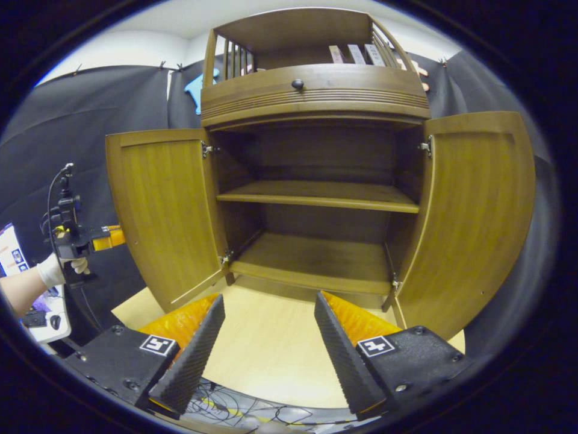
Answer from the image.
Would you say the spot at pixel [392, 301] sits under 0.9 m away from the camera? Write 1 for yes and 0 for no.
1
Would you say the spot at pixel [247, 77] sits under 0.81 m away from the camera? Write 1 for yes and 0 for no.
1
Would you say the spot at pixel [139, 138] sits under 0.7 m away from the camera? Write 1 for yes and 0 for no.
1
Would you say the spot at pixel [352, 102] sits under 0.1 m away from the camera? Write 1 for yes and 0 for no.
0
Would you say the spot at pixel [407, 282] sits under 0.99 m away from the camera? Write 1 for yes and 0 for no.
1
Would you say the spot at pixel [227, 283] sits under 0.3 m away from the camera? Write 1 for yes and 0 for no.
0
